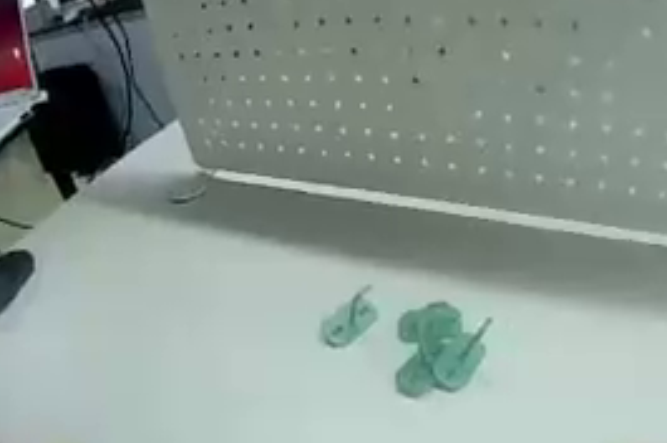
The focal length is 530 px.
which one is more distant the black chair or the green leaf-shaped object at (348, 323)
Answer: The black chair.
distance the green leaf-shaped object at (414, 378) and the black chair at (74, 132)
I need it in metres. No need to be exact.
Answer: About 2.69 m.
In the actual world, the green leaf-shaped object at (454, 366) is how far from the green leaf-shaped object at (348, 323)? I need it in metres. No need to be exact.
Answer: About 0.09 m.
